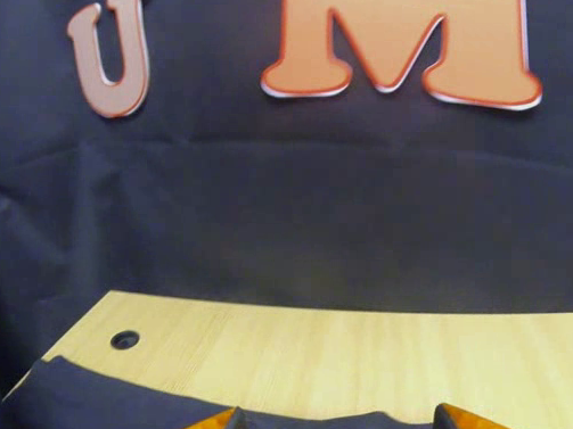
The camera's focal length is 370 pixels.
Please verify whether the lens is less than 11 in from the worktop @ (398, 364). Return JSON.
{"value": false}
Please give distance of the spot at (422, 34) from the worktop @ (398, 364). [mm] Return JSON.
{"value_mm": 516}
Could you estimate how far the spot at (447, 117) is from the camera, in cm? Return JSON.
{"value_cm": 43.6}
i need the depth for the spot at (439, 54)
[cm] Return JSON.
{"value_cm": 39.9}
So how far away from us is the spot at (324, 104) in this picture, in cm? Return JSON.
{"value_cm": 48.0}
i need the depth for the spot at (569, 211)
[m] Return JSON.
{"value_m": 0.434}
